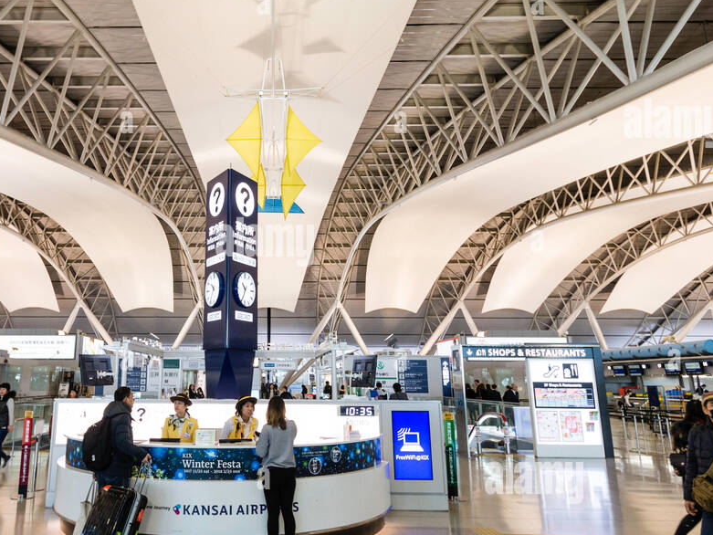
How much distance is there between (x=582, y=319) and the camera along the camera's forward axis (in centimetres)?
5045

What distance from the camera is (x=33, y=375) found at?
93.7ft

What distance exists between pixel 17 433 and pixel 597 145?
17.9 metres

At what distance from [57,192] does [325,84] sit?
12466 mm

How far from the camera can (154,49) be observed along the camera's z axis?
10.8m

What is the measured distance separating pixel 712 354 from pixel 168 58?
2990cm

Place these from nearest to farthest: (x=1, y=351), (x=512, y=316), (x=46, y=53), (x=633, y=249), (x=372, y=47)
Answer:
(x=372, y=47) < (x=46, y=53) < (x=1, y=351) < (x=633, y=249) < (x=512, y=316)

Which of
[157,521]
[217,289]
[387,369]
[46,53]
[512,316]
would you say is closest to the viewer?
[157,521]

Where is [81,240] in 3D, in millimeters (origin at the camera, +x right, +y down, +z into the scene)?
(-13622, -1348, 25434)

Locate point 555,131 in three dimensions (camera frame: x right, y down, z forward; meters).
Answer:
(4.64, -3.25, 14.40)

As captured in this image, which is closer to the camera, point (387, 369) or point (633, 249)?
point (387, 369)

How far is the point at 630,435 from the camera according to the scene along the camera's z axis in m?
22.8

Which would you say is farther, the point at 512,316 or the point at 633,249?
the point at 512,316

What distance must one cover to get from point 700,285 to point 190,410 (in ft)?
158

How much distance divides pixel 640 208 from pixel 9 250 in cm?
3263

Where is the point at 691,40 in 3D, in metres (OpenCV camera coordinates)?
(7.95, -5.49, 15.17)

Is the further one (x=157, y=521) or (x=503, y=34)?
(x=503, y=34)

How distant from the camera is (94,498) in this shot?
5.39 m

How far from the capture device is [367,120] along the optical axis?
749 inches

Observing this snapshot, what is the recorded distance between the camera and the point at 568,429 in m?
15.2

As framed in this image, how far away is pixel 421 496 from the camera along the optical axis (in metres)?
8.42

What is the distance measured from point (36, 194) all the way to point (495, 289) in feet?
96.6

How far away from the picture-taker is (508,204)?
2329cm
